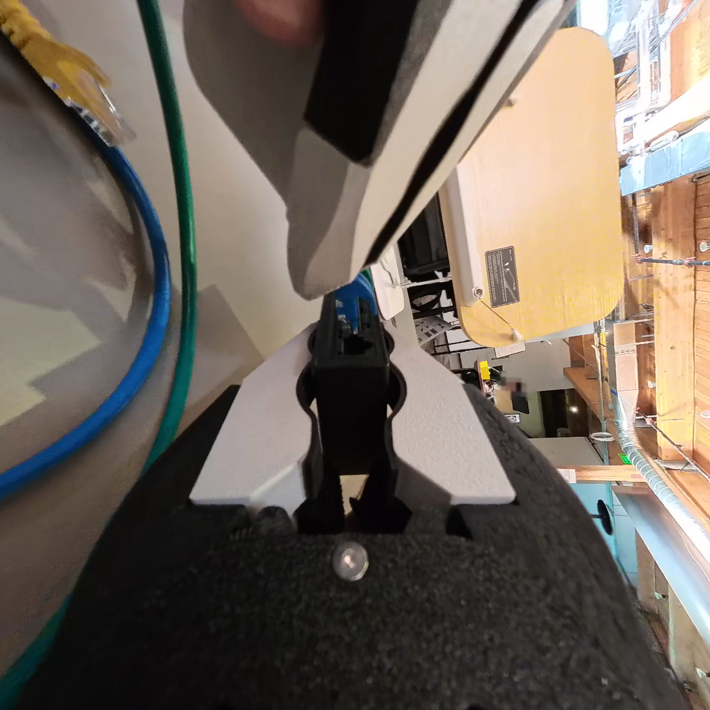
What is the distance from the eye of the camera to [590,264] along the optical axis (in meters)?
0.389

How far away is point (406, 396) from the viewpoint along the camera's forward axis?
9.0 cm

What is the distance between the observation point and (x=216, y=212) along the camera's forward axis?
17.0 cm

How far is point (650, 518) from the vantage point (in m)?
4.274

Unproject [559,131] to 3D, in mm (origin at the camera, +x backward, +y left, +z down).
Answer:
(-355, -244, -267)

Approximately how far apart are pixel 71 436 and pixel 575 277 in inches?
19.48

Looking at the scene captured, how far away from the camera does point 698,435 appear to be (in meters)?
4.224

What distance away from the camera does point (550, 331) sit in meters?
0.394

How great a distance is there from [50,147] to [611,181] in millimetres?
528

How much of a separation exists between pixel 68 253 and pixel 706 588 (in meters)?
5.699

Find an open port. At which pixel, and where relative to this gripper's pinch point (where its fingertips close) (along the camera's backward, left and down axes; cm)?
[355,346], offset (4.8, -0.1, 1.2)

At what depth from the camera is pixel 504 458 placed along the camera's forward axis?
0.233 ft

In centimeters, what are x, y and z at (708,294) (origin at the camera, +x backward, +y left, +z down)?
(-371.5, -441.1, -75.9)

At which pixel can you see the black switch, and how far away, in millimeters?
[350, 383], 93 millimeters

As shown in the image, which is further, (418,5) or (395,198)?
(395,198)

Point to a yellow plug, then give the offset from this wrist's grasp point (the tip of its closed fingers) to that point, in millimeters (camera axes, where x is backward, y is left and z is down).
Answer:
(77,95), offset (51, 94, -74)

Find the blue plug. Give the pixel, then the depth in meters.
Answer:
[352, 307], 0.102 meters

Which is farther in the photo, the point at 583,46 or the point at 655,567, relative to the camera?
the point at 655,567

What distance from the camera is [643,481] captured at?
15.328 feet
